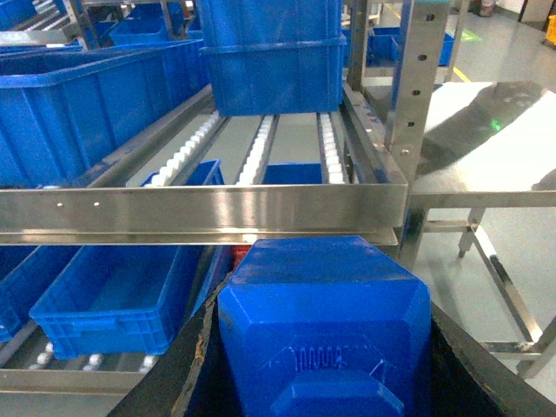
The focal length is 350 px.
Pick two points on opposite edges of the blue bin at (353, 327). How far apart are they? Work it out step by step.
Physical size ≈ 4.5 cm
Endpoints: (220, 327), (430, 327)
Size in pixels = 430 - 220 = 210 px
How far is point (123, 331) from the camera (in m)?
0.874
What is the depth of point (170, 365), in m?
0.064
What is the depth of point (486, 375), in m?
0.064
